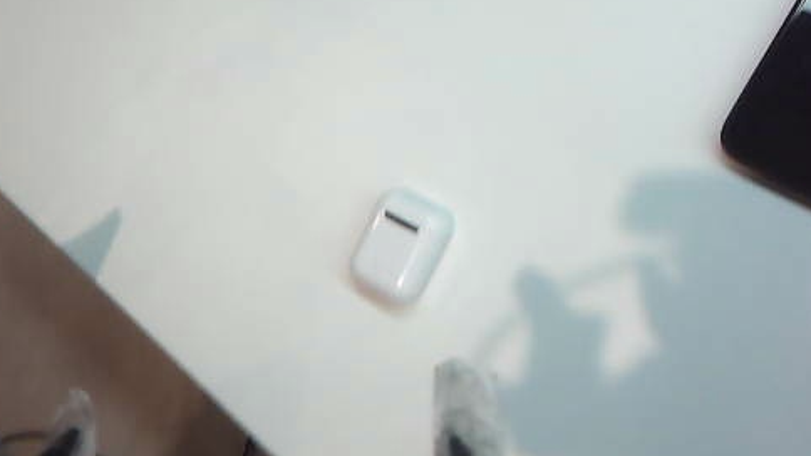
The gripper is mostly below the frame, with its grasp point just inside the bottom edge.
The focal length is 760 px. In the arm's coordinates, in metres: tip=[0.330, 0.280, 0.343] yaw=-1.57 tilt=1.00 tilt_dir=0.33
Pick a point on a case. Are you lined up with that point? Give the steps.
Case: pixel (401, 247)
Where the gripper would land, going straight down: (624, 452)
Offset right in the image ≈ -0.097 m
Offset up in the image ≈ 0.097 m
Image right, in the arm's axes = (cos(yaw), sin(yaw)) = (cos(-1.57), sin(-1.57)) = (0.001, -1.000)
Image up, in the arm's axes = (-sin(yaw), cos(yaw)) = (1.000, 0.001)
Move = offset right × image right + offset up × image up = -0.097 × (0.001, -1.000) + 0.097 × (1.000, 0.001) = (0.097, 0.097) m
New position = tip + move = (0.330, 0.280) + (0.097, 0.097) = (0.427, 0.377) m
Distance to move = √(0.097² + 0.097²) = 0.137 m
Lined up (within 0.02 m)? 0.137 ≥ 0.02, so no
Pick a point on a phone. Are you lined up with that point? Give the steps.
Phone: pixel (806, 108)
Where the gripper would land, going straight down: (624, 452)
Offset right in the image ≈ 0.096 m
Offset up in the image ≈ 0.146 m
Image right, in the arm's axes = (cos(yaw), sin(yaw)) = (cos(-1.57), sin(-1.57)) = (0.001, -1.000)
Image up, in the arm's axes = (-sin(yaw), cos(yaw)) = (1.000, 0.001)
Move = offset right × image right + offset up × image up = 0.096 × (0.001, -1.000) + 0.146 × (1.000, 0.001) = (0.146, -0.096) m
New position = tip + move = (0.330, 0.280) + (0.146, -0.096) = (0.476, 0.184) m
Distance to move = √(0.146² + (-0.096)²) = 0.175 m
Lined up (within 0.02 m)? 0.175 ≥ 0.02, so no
